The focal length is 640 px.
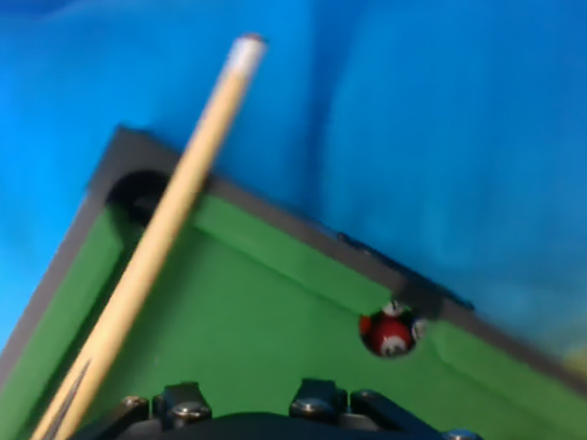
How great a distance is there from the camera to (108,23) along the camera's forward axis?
1.195 feet

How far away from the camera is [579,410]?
0.346 meters

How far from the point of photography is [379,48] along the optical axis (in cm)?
38.1

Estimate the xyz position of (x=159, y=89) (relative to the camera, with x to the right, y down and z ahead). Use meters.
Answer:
(-0.079, -0.077, 0.372)

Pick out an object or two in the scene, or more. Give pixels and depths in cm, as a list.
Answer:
- red ball [388, 333]: 37.5 cm

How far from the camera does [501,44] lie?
38.7 cm

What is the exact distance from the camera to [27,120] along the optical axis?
0.368 m

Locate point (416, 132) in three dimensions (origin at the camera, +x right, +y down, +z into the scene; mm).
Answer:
(74, -53, 390)

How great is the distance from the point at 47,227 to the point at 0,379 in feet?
0.320

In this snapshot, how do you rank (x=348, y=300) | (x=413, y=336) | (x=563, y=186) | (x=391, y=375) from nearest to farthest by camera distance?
(x=348, y=300), (x=391, y=375), (x=413, y=336), (x=563, y=186)

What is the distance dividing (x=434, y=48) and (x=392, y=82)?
3.2 centimetres

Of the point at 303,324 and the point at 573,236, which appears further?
the point at 573,236

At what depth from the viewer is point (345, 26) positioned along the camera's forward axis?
1.236ft

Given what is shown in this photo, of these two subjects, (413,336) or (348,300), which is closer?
(348,300)

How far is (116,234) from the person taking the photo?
12.33 inches

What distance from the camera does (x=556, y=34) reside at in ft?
1.277

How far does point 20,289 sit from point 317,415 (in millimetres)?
297

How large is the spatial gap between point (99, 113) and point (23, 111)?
0.144ft
